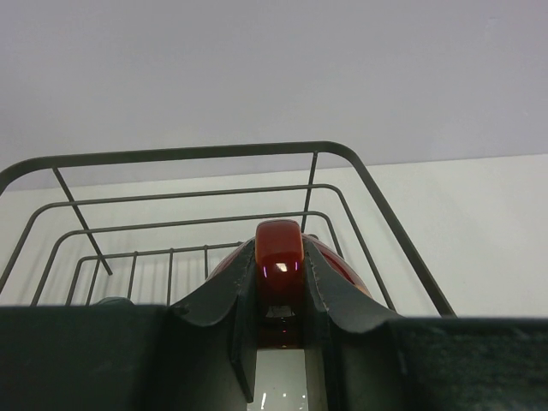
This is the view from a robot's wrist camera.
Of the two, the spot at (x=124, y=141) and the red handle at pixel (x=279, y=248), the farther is the spot at (x=124, y=141).
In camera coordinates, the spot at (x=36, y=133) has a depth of 330 millimetres.
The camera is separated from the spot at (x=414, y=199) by 390 millimetres.
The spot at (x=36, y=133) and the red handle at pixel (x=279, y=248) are 335 millimetres apart.
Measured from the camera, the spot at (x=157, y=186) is 387 millimetres away.
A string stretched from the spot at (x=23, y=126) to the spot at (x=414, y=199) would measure 420 millimetres.
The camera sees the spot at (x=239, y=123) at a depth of 362 millimetres.
